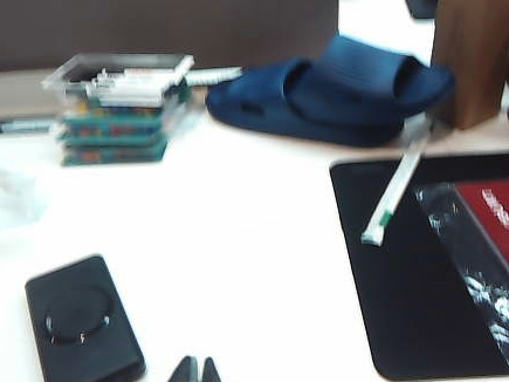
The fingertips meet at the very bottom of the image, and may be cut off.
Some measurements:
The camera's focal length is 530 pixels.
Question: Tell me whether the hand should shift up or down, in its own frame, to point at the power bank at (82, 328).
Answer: down

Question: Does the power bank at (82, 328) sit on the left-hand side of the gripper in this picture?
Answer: yes

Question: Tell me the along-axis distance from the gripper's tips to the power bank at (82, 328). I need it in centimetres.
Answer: about 22.0 cm

